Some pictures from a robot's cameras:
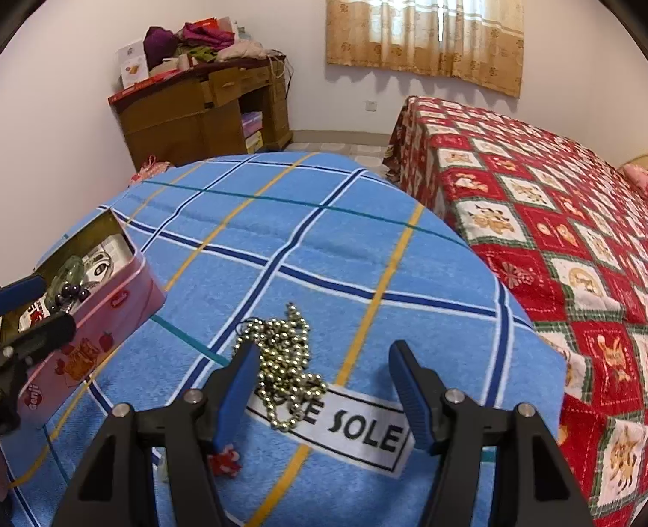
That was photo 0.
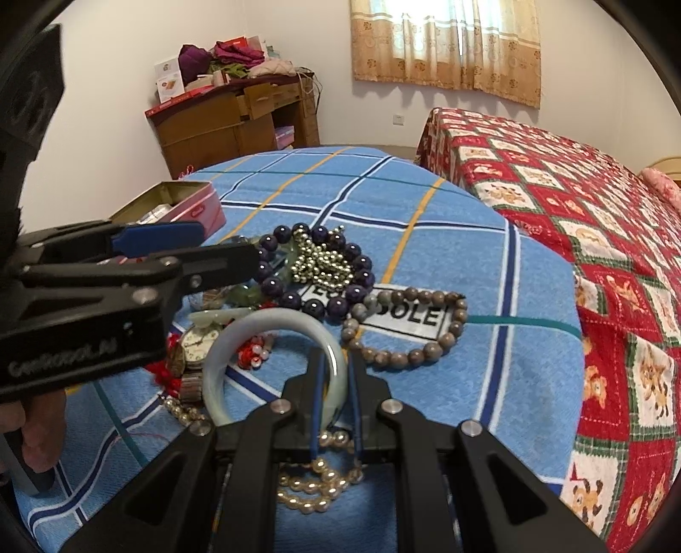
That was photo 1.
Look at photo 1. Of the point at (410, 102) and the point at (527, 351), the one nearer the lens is the point at (527, 351).
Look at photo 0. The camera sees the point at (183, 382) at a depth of 13 centimeters.
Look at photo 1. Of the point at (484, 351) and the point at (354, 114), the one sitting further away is the point at (354, 114).
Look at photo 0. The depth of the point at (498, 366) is 10 centimeters.
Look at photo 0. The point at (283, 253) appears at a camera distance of 20 centimeters.
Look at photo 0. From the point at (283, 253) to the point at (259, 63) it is 165 centimeters.
